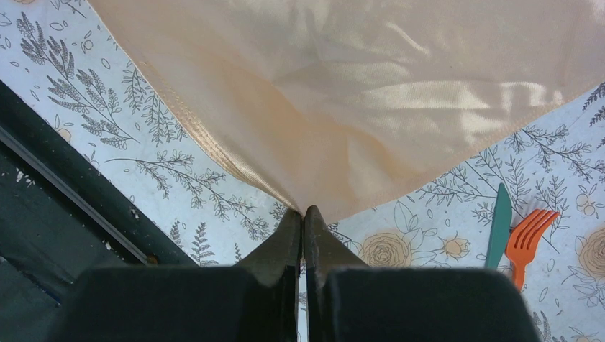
The distance from the camera to point [429, 15] is 20.5 cm.
The distance from the camera to point [442, 136] comes out to 21.8 cm.
The camera sees point [390, 146] at a depth of 21.8 cm.
The range from the camera to point [577, 80] is 21.4 cm.
The distance separating point [442, 136] and point [390, 146] is roughly 3.7 cm.
The distance between the lens and point [8, 114] is 22.6 cm.
In the real scene, point [429, 15] and point [8, 114] are separated by 30.5 cm, point to point.
